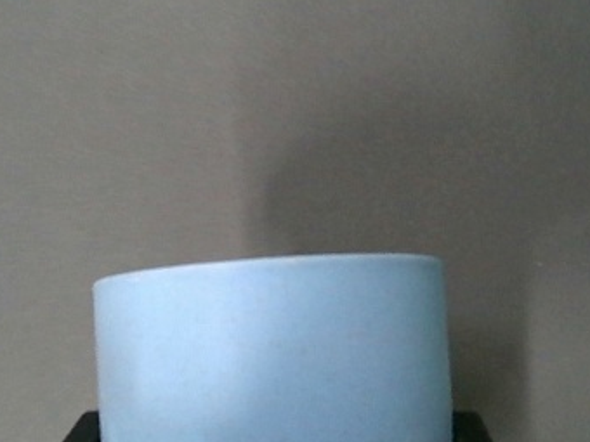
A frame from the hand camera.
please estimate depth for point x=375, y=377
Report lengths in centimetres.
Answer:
11.5 centimetres.
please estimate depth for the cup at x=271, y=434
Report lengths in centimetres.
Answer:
11.2 centimetres.
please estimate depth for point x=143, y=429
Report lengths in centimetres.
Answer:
12.0 centimetres.
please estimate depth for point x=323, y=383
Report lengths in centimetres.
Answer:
11.2 centimetres.
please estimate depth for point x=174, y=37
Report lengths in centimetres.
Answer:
22.3 centimetres.
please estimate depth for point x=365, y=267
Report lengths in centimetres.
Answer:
11.6 centimetres.
